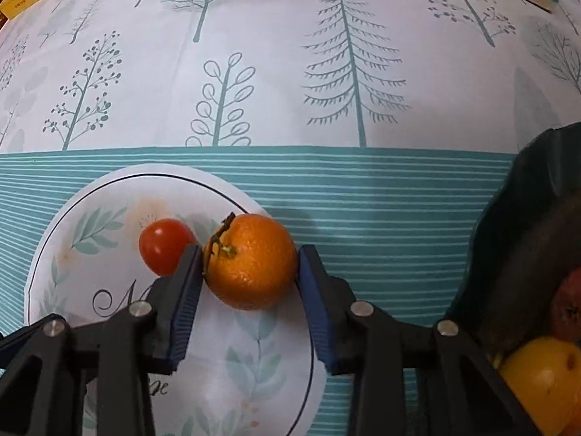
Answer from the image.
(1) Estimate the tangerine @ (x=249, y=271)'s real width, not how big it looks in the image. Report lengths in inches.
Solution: 1.3in
